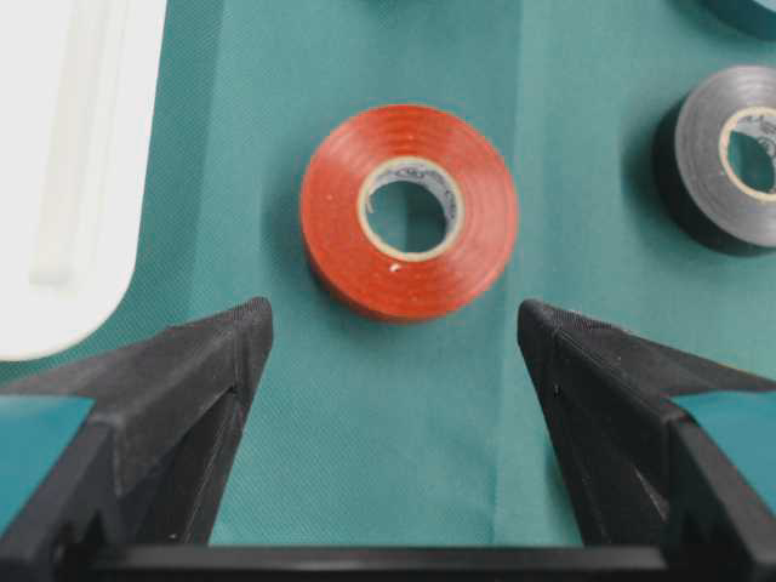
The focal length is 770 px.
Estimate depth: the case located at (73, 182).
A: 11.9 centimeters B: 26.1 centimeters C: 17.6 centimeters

B

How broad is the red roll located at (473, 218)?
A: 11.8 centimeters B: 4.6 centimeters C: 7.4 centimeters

C

